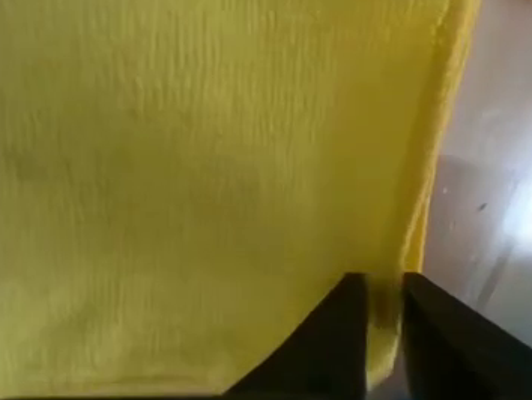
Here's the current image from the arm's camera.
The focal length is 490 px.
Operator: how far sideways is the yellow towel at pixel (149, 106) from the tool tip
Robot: Left 4.6 cm
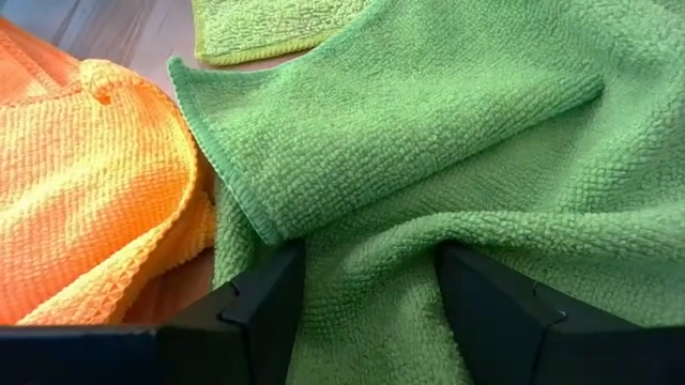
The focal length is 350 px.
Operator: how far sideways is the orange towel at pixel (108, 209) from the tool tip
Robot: Left 7.6 cm
